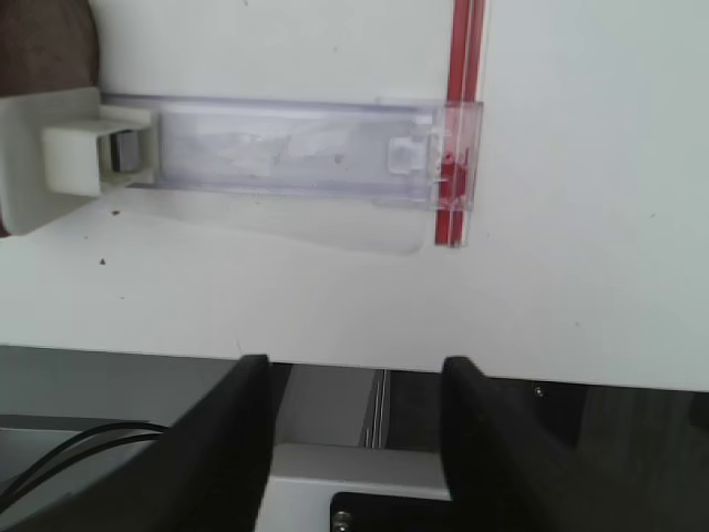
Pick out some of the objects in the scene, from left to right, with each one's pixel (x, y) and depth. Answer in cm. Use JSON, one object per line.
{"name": "brown round object", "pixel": [47, 45], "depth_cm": 15.5}
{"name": "clear plastic tray", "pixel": [403, 155], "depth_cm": 19.7}

